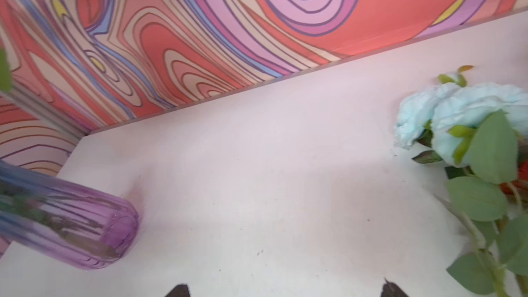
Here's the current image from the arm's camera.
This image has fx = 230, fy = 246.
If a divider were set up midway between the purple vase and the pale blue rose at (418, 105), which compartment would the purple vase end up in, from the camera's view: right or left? Left.
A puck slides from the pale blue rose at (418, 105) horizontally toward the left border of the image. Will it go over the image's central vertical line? Yes.
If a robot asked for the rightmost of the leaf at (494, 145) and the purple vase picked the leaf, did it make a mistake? No.
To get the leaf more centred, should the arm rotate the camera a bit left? No.
